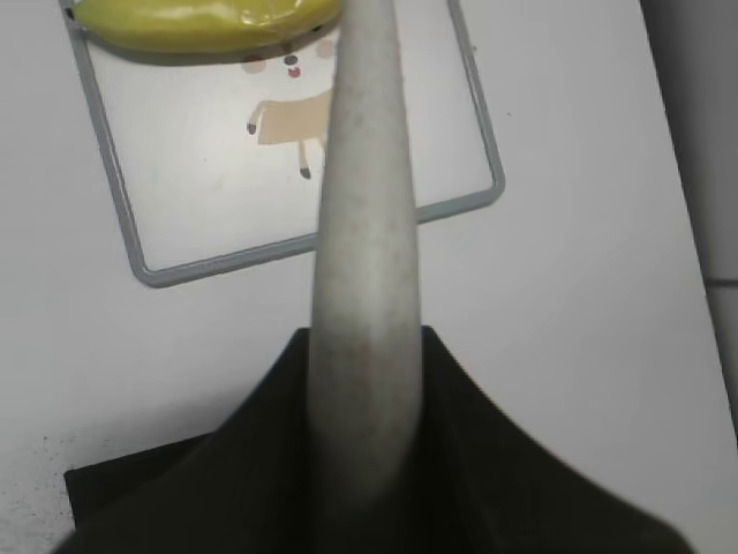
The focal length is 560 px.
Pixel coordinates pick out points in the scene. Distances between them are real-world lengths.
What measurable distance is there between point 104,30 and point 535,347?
0.299 metres

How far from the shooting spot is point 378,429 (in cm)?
8.9

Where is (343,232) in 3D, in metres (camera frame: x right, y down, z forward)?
(-0.005, -0.004, 0.097)

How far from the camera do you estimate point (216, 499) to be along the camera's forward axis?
65mm

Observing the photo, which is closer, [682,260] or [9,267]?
[9,267]

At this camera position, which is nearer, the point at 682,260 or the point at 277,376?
the point at 277,376

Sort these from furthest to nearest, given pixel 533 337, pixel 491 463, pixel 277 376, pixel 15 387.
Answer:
pixel 533 337 > pixel 15 387 > pixel 277 376 > pixel 491 463

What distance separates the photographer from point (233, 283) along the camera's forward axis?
12.81 inches

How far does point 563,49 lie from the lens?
35.6cm

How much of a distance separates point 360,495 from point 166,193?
26.3cm

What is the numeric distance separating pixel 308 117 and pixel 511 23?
14.0cm

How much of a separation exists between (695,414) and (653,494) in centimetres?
5.7

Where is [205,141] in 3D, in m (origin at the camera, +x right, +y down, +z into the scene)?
(-0.093, -0.064, 0.319)

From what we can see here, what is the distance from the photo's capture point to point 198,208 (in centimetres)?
31.7

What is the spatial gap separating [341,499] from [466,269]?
0.871 ft

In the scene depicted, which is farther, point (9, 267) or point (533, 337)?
point (533, 337)

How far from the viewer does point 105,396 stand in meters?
0.313

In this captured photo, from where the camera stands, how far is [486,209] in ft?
1.141

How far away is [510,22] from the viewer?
351 millimetres

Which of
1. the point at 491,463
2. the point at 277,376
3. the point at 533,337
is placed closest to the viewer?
the point at 491,463

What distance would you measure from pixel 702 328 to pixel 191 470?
1.244ft

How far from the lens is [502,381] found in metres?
0.347

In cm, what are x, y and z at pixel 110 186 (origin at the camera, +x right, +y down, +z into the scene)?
(-14.3, -3.8, 31.2)
